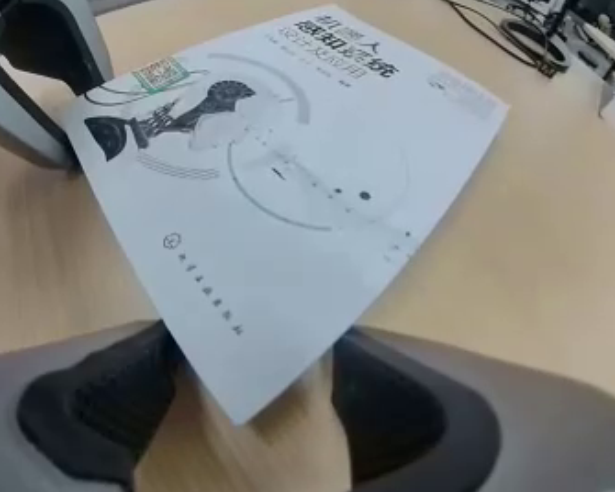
checking depth order, the point at [417, 105] or the point at [114, 175] nearer the camera?
A: the point at [114, 175]
B: the point at [417, 105]
Answer: A
Compute the depth of the point at [377, 111] in camera coordinates.
A: 17.3 cm
B: 7.5 cm
C: 11.4 cm
Answer: A
Estimate how far from the lens the point at [338, 197] is.
A: 13.8 cm
B: 51.0 cm
C: 21.4 cm
D: 33.0 cm
Answer: A
In this picture, how far from the camera is the point at [92, 79]?
A: 13.1 cm
B: 3.2 cm
C: 6.5 cm
D: 1.6 cm
Answer: A
Where along the depth axis is the point at [279, 156], counting from the camera?
A: 8.4 cm
B: 5.0 cm
C: 2.9 cm
D: 14.3 cm
Answer: D
From where this photo was taken, how far away is the point at [393, 140]?
A: 16.4 cm
B: 30.0 cm
C: 55.0 cm
D: 8.9 cm
Answer: A
